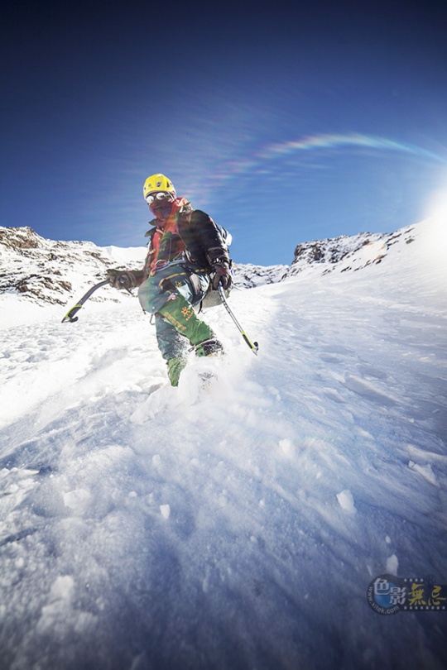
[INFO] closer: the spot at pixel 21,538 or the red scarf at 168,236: The spot at pixel 21,538.
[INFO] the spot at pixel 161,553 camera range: 0.834 m.
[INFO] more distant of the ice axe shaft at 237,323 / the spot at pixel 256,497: The ice axe shaft at 237,323.
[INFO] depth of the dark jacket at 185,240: 1.871 m.
